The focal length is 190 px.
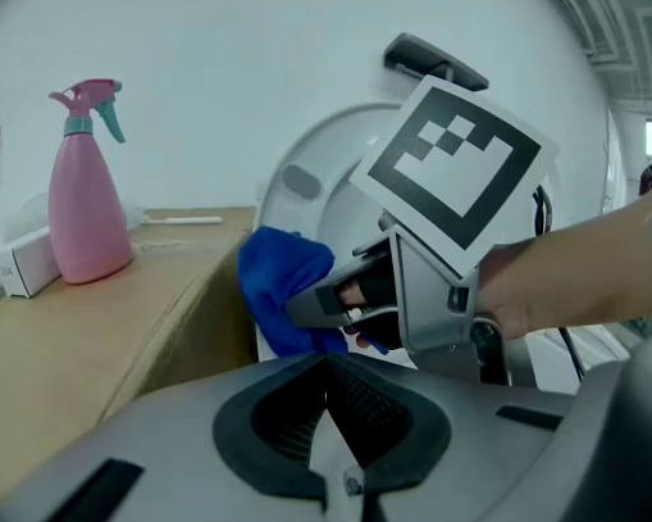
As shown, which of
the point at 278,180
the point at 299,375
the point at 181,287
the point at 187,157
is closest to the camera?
the point at 299,375

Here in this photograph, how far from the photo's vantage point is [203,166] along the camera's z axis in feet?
1.238

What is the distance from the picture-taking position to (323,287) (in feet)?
0.418

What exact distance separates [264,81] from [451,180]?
0.493 metres

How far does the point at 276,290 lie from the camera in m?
0.145

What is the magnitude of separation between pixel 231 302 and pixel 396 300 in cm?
16.0

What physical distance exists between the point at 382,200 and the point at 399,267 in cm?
3.4

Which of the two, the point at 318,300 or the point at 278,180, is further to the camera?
the point at 278,180

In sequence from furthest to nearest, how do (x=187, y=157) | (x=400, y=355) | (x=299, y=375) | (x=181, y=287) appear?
(x=187, y=157) → (x=400, y=355) → (x=181, y=287) → (x=299, y=375)

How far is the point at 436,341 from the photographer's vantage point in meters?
0.094

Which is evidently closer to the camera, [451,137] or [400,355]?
[451,137]

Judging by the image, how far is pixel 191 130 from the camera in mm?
340

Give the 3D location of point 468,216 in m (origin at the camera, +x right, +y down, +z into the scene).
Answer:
(0.061, -0.019, 0.071)

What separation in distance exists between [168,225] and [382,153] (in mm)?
393

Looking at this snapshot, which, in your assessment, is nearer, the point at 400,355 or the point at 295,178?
the point at 295,178

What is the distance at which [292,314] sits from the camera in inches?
5.86

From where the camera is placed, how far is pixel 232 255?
7.54 inches

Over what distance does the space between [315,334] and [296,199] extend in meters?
0.129

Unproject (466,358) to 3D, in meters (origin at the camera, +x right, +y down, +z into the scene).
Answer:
(0.088, 0.062, 0.099)

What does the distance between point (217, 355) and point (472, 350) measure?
0.195 metres

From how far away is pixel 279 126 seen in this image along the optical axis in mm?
379

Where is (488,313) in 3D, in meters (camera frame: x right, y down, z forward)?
(0.102, 0.034, 0.099)

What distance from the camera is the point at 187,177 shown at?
0.378 meters
